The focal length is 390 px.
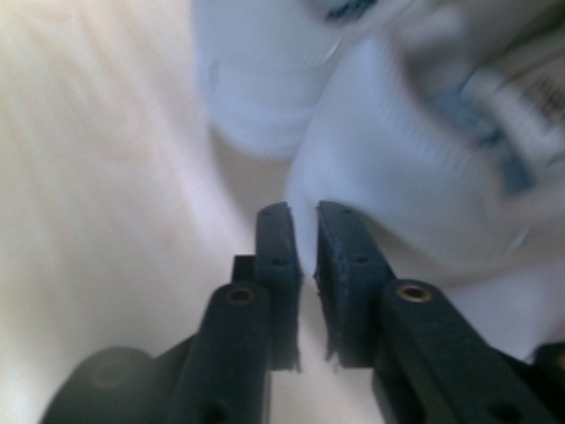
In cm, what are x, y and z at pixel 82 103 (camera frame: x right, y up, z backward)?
(-12.2, 6.6, -22.8)

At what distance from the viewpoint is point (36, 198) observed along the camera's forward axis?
20.6 cm

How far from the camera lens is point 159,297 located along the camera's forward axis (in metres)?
0.187

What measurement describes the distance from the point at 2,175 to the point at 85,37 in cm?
10.5

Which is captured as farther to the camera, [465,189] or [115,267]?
[115,267]

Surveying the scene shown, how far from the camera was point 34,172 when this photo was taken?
0.212 m

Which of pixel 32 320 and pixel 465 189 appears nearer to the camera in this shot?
pixel 465 189

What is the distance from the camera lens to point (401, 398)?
0.065 meters

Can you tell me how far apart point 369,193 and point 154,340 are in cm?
13.6

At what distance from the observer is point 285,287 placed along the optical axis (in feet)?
0.258

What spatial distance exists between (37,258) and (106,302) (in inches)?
1.81

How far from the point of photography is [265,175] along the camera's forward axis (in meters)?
0.211

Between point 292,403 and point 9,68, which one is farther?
point 9,68

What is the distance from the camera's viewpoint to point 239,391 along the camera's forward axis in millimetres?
50

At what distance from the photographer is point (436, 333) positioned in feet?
0.197

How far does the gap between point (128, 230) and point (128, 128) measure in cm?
6.4

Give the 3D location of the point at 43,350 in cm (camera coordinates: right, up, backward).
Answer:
(-11.4, -6.6, -17.8)

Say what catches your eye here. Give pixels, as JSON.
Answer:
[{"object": "blurred white container", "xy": [426, 177]}]
